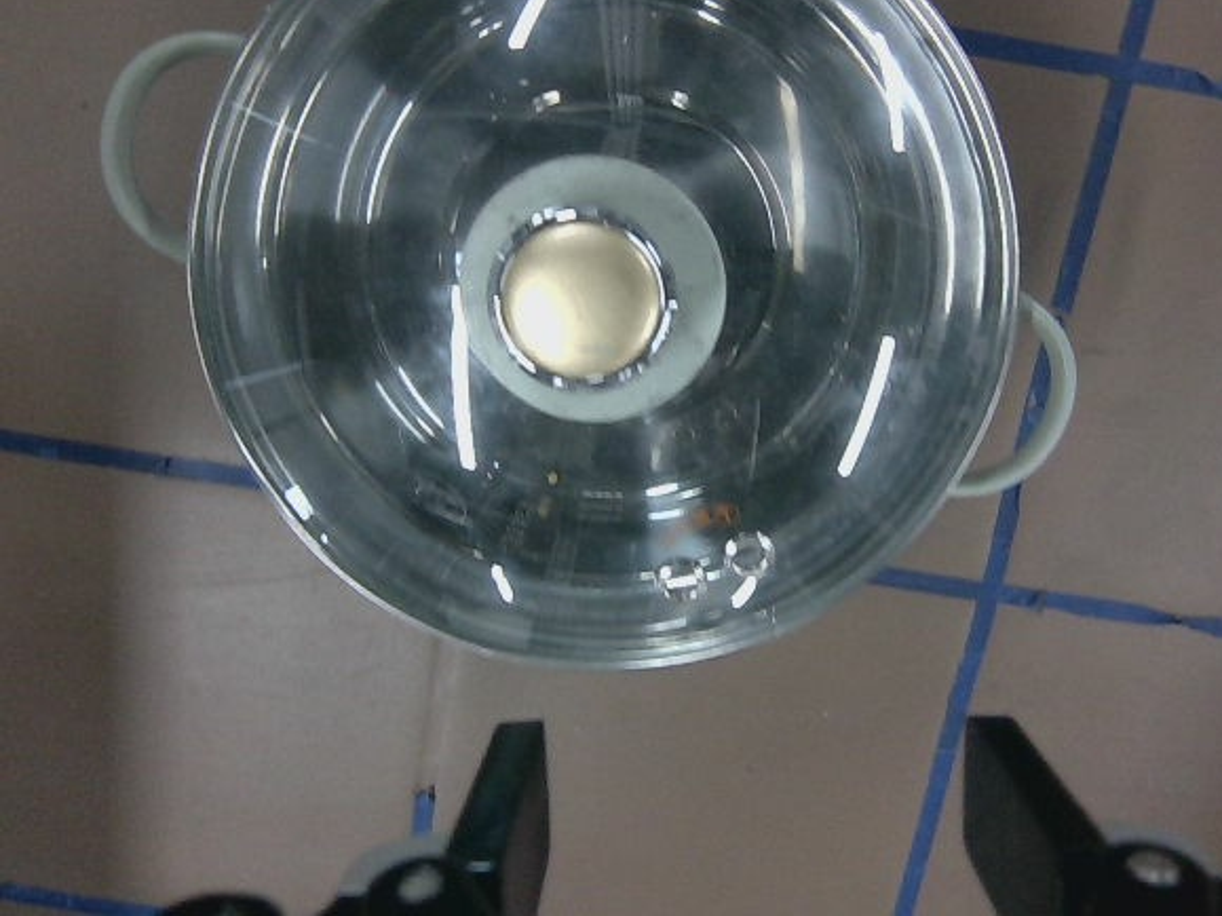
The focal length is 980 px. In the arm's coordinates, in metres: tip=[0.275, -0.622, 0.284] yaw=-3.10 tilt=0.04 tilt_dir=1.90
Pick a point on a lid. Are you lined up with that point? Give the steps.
Lid: pixel (824, 220)
Spot straight below the gripper: (711, 516)
Offset right in the picture ~ 0.037 m
Offset up in the picture ~ 0.093 m
Picture right, in the arm's axes = (cos(yaw), sin(yaw)) = (cos(-3.10), sin(-3.10)) = (-0.999, -0.042)
Picture up, in the arm's axes = (-sin(yaw), cos(yaw)) = (0.042, -0.999)
Move = offset right * picture right + offset up * picture up = 0.037 * (-0.999, -0.042) + 0.093 * (0.042, -0.999) = (-0.033, -0.094) m
New position = tip + move = (0.275, -0.622) + (-0.033, -0.094) = (0.242, -0.716) m
Length of the move = sqrt((-0.033)**2 + (-0.094)**2) = 0.100 m
Lined up (within 0.02 m)? 0.100 >= 0.02, so no
